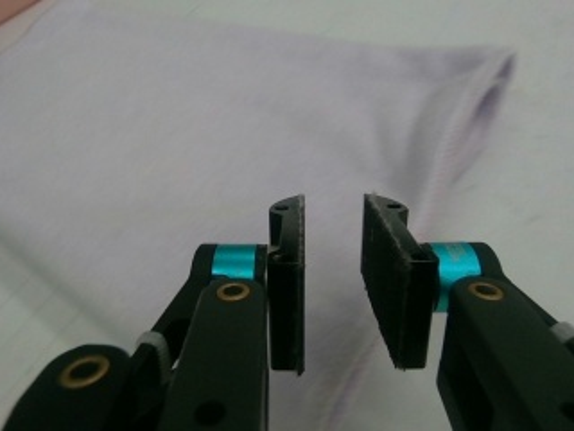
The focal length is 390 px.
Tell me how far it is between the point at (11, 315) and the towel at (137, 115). 0.134 m
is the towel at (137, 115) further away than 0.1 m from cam Yep
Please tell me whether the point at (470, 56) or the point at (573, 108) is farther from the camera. The point at (470, 56)
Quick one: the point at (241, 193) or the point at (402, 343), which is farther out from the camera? The point at (241, 193)
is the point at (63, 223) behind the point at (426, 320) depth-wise Yep
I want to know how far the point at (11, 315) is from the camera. 0.176 m
